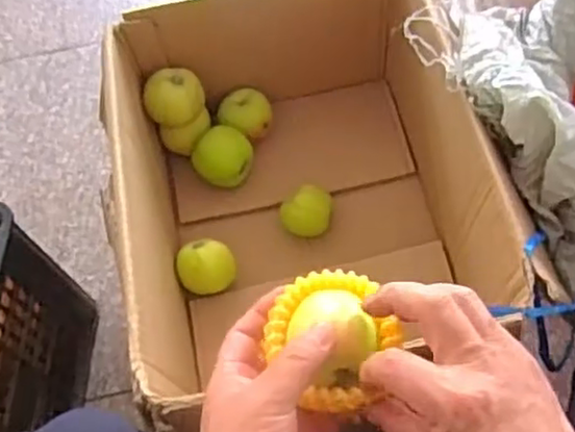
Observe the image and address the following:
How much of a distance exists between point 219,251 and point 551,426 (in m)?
0.425

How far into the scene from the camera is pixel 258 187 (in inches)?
33.72

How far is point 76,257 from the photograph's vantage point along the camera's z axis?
1074 millimetres

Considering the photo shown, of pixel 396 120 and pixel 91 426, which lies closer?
pixel 91 426

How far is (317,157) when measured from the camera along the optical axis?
2.839 feet

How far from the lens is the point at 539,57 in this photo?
67.1 centimetres

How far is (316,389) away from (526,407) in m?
0.124

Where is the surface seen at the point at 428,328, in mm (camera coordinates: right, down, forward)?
(80, 63, 401)

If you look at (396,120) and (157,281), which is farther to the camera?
(396,120)

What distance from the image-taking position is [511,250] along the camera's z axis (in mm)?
577

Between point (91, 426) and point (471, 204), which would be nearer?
point (91, 426)

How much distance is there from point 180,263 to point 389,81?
341 millimetres

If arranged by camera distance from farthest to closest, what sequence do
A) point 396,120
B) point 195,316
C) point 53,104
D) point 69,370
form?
point 53,104 → point 69,370 → point 396,120 → point 195,316

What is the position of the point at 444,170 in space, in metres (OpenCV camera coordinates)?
(0.162, -0.047, 0.726)

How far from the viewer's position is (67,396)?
36.89 inches

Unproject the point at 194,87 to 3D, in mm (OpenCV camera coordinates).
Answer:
(-101, -139, 772)

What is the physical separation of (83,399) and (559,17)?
29.81 inches

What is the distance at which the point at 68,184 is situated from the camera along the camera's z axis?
1.133m

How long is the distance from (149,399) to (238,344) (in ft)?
0.373

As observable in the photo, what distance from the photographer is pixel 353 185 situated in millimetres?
820

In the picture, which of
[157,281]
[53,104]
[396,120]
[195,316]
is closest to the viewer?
[157,281]

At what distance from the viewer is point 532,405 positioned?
1.275 ft

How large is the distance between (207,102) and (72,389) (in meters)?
0.420
